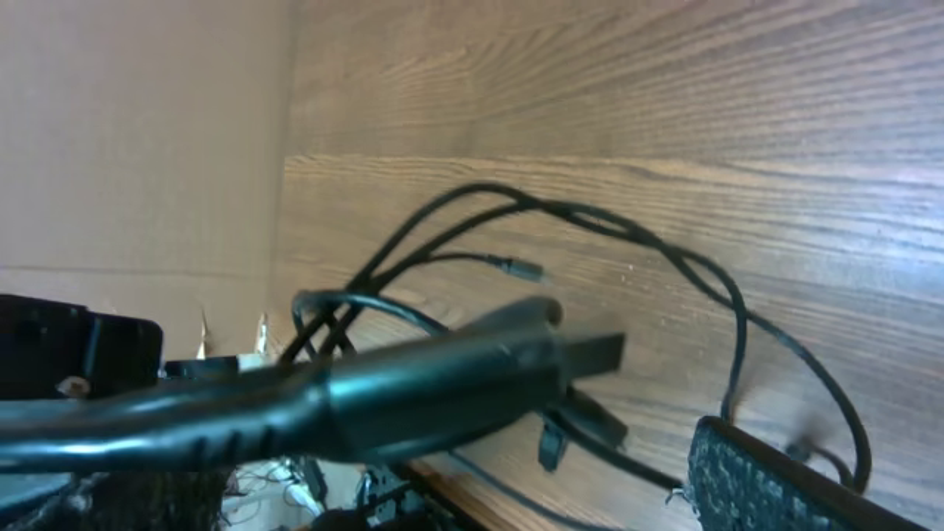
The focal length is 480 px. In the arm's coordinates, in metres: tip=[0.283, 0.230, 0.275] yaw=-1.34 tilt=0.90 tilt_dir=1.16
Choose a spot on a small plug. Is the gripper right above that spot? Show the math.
Small plug: at (524, 272)
Going straight down, the gripper lands at: (793, 340)
Error right in the picture ≈ -0.217 m
Error up in the picture ≈ 0.048 m
Picture right, in the arm's axes = (cos(yaw), sin(yaw)) = (cos(-1.34), sin(-1.34)) = (0.229, -0.973)
Picture up, in the arm's axes = (-sin(yaw), cos(yaw)) = (0.973, 0.229)
Move = error right * picture right + error up * picture up = -0.217 * (0.229, -0.973) + 0.048 * (0.973, 0.229) = (-0.003, 0.222) m
New position = tip + move = (0.283, 0.230) + (-0.003, 0.222) = (0.280, 0.452) m
Distance to move = sqrt((-0.003)^2 + 0.222^2) = 0.222 m
Lined up (within 0.02 m)? 0.222 >= 0.02, so no
